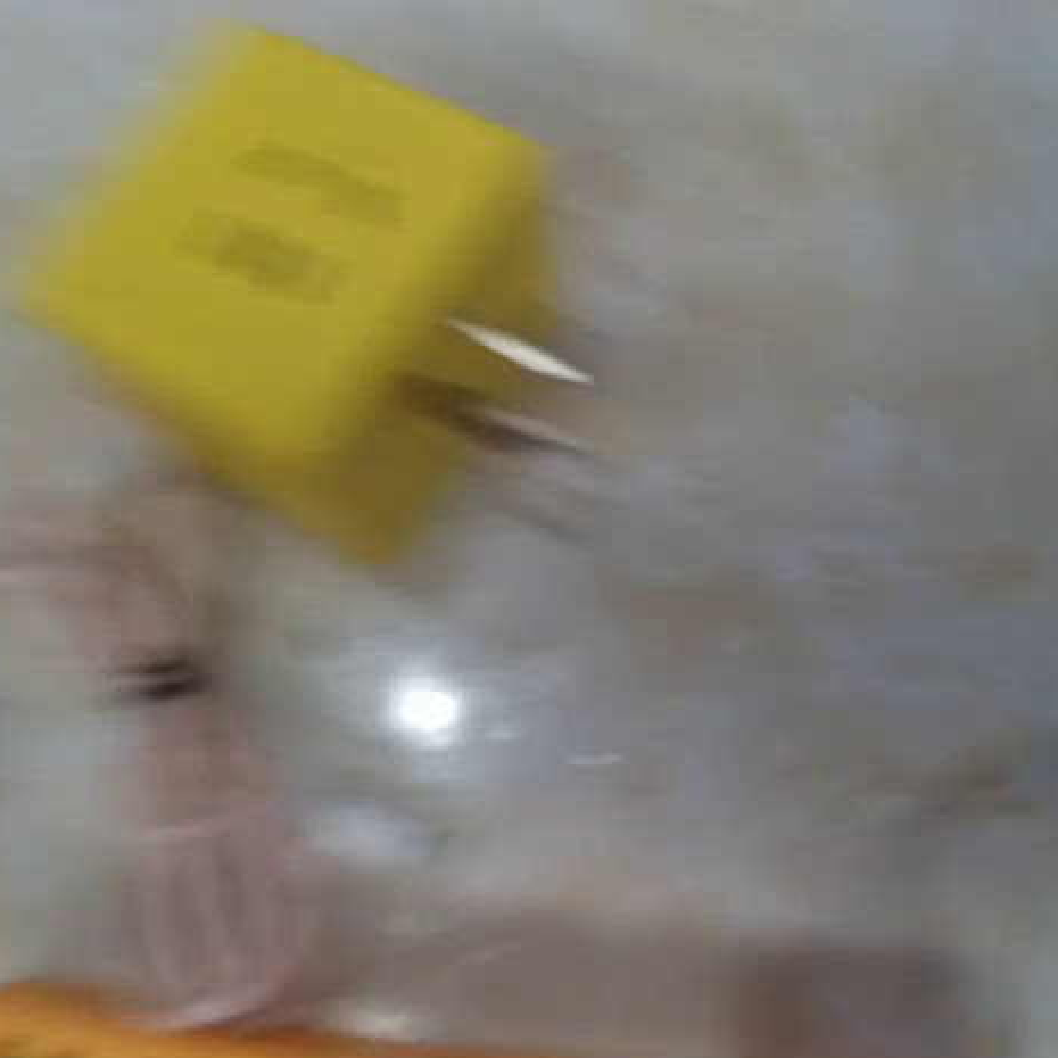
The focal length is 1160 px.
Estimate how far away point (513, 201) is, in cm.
16.1
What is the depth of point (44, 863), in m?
0.19
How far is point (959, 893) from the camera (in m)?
0.18
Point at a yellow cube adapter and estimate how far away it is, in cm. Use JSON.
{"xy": [267, 267], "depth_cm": 15.7}
